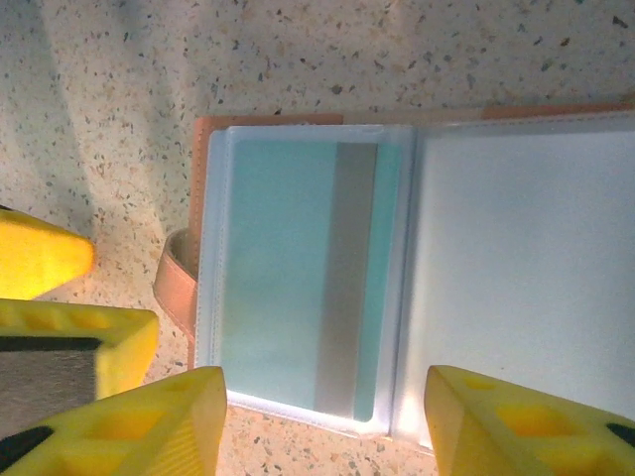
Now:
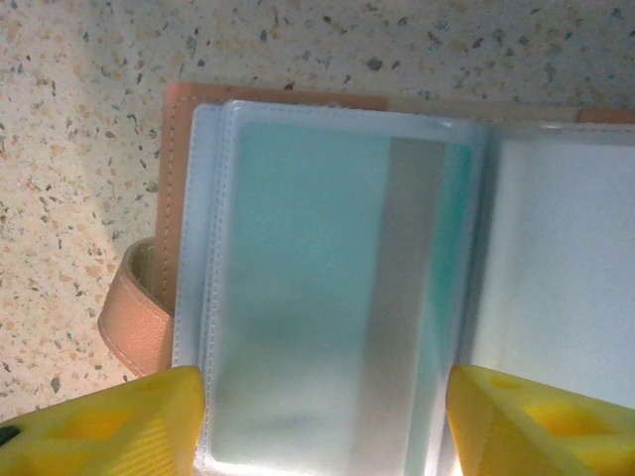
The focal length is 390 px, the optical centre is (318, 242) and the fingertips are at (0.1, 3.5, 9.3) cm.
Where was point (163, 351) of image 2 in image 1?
[192, 306]
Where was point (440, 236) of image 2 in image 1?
[378, 217]
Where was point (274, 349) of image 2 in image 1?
[261, 306]
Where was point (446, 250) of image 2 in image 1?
[384, 227]
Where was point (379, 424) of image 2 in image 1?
[334, 365]
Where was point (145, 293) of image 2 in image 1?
[181, 267]
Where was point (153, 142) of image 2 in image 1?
[190, 160]
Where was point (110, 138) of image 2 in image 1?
[165, 159]
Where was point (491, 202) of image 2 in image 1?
[419, 189]
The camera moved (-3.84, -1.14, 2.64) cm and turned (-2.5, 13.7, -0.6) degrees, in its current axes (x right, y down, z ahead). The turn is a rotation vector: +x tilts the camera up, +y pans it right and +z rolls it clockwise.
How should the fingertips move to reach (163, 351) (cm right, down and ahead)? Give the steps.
In image 1: (192, 306)
Lens distortion: small
Corrected for the turn = (192, 306) rotated by (2.5, -13.7, 0.6) degrees = (79, 293)
Parallax in x = 79 - 163 = -84 px
Pixels from centre = 79 - 318 = -239 px
Depth = (focal length * move right - pixels from centre * move ahead) / parallax = (390 * (-3.84) - (-239) * 2.64) / (-84) = (-1497.6 - (-630.96)) / (-84) = -866.64 / (-84) = 10.3 cm
Right of the camera = (x - centre x) * depth / focal length = (163 - 318) * 10.3 / 390 = -4.1 cm
Down from the camera = (y - centre y) * depth / focal length = (351 - 242) * 10.3 / 390 = 2.9 cm
Offset = (right, down, depth) - fingertips = (-4.1, 2.9, 10.3) - (0.1, 3.5, 9.3) = (-4.2, -0.6, 1.0) cm
Is that point where the fingertips would close? maybe
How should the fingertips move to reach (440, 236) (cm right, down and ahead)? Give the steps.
In image 1: (378, 217)
Lens distortion: small
Corrected for the turn = (378, 217) rotated by (2.5, -13.7, 0.6) degrees = (285, 200)
Parallax in x = 285 - 440 = -155 px
Pixels from centre = 285 - 318 = -33 px
Depth = (focal length * move right - pixels from centre * move ahead) / parallax = (390 * (-3.84) - (-33) * 2.64) / (-155) = (-1497.6 - (-87.12)) / (-155) = -1410.48 / (-155) = 9.1 cm
Right of the camera = (x - centre x) * depth / focal length = (440 - 318) * 9.1 / 390 = 2.8 cm
Down from the camera = (y - centre y) * depth / focal length = (236 - 242) * 9.1 / 390 = -0.1 cm
Offset = (right, down, depth) - fingertips = (2.8, -0.1, 9.1) - (0.1, 3.5, 9.3) = (2.7, -3.6, -0.2) cm
Is that point where the fingertips would close? no
